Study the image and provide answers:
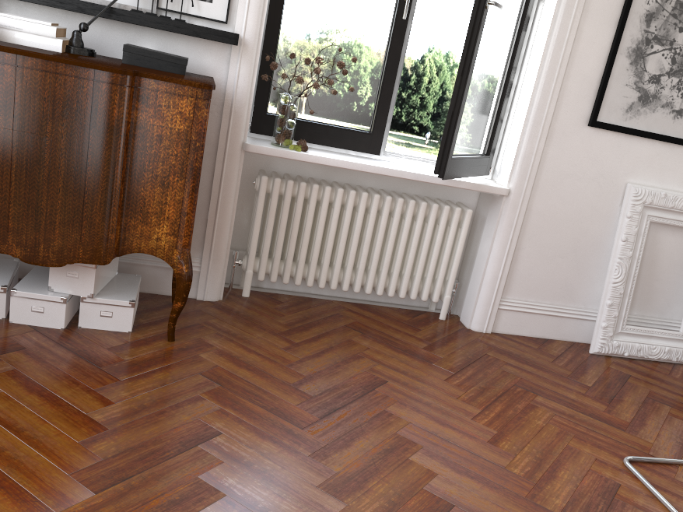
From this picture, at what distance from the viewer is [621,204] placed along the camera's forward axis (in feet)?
13.8

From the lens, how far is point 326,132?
400cm

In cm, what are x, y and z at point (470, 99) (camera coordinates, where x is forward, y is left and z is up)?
(367, -68, 83)

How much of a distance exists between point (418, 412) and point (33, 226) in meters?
1.84

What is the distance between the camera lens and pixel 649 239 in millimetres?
4328

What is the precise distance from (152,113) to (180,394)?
118 cm

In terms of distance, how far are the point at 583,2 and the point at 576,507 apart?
2.64 meters

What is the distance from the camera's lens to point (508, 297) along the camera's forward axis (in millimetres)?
4263

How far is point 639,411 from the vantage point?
3.57 metres

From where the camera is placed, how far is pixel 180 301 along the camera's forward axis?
319 cm

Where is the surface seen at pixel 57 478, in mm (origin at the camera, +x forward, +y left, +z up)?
(2156, 896, -702)

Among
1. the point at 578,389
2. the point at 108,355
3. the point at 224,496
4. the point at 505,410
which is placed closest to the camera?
the point at 224,496

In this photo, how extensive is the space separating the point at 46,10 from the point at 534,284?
3062 millimetres

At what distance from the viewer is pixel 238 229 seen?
4.20 meters

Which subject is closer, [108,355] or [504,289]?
[108,355]

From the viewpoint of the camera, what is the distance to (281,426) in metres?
2.72

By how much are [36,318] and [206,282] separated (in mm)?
948

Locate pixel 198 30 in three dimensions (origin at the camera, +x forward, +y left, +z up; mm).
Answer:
(3312, 674, 1063)

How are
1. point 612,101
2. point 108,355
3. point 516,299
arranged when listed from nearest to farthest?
1. point 108,355
2. point 612,101
3. point 516,299

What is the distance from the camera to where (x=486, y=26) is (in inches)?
140

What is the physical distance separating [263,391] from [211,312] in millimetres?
873

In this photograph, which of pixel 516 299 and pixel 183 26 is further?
pixel 516 299

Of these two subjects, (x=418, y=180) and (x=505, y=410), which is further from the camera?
(x=418, y=180)
